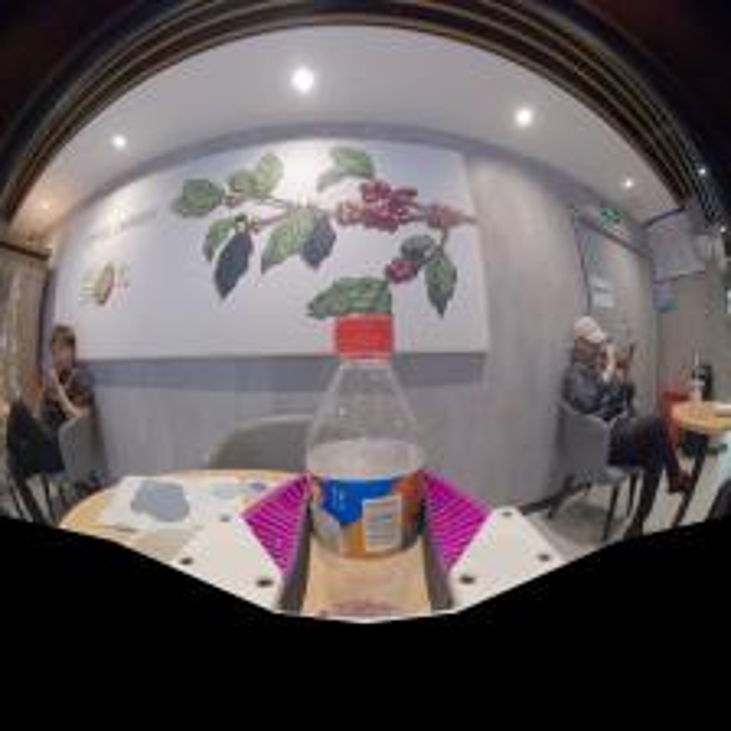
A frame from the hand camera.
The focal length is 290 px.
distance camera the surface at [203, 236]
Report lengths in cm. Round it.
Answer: 119 centimetres
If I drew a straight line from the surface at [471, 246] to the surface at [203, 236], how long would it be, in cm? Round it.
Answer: 139 centimetres
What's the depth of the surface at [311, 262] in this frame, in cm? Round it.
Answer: 125 centimetres
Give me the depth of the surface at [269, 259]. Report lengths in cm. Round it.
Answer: 123 centimetres
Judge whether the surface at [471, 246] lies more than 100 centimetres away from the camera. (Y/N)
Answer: Y
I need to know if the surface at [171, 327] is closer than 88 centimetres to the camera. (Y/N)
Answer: N
